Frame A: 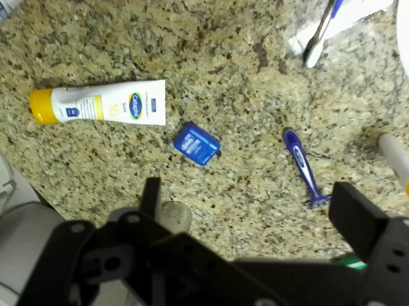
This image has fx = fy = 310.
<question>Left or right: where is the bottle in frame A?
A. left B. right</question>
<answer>B.</answer>
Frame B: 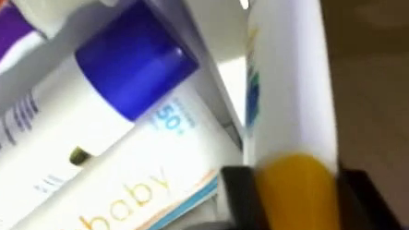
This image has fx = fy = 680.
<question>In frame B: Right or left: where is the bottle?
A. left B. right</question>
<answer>A.</answer>
